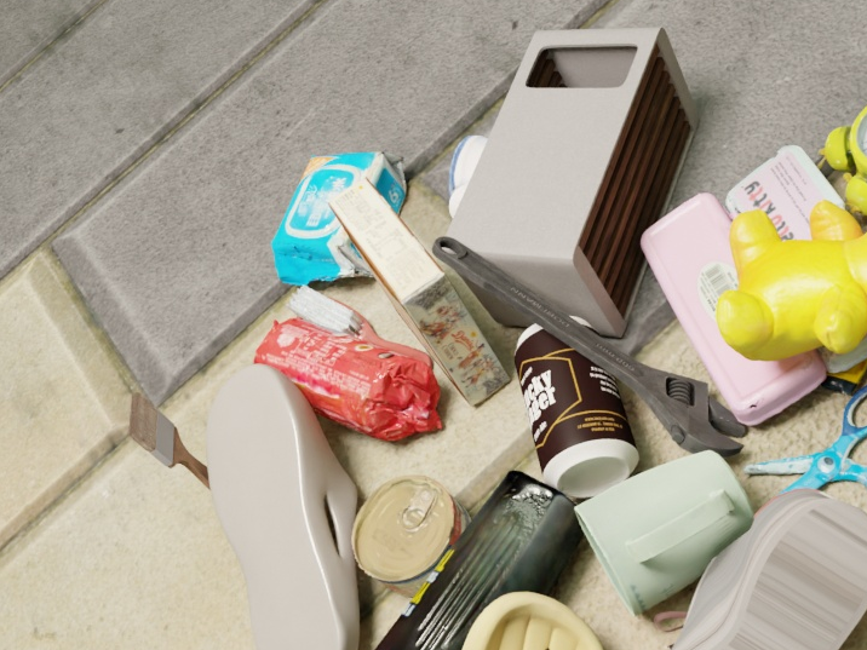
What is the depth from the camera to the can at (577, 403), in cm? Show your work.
Edges: (534, 323), (587, 498)
Actual size parallel to the image plane ≈ 13.7 cm
Apparent size = √((587 − 534)² + (498 − 323)²) = 183 px
Focal length ≈ 1110 px
Depth = focal length × actual size / apparent size = 1110 × 13.7 / 183 = 83.1 cm
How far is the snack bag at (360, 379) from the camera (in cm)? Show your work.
Edges: (254, 361), (441, 418)
Actual size parallel to the image plane ≈ 16.3 cm
Apparent size = √((441 − 254)² + (418 − 361)²) = 195 px
Depth = focal length × actual size / apparent size = 1110 × 16.3 / 195 = 92.8 cm
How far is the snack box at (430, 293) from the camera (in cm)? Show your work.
Edges: (347, 188), (493, 393)
Actual size parallel to the image plane ≈ 20.3 cm
Apparent size = √((493 − 347)² + (393 − 188)²) = 252 px
Depth = focal length × actual size / apparent size = 1110 × 20.3 / 252 = 89.4 cm
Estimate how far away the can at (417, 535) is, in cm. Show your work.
Edges: (439, 482), (368, 576)
Actual size parallel to the image plane ≈ 9.0 cm
Apparent size = √((439 − 368)² + (576 − 482)²) = 118 px
Depth = focal length × actual size / apparent size = 1110 × 9.0 / 118 = 84.7 cm
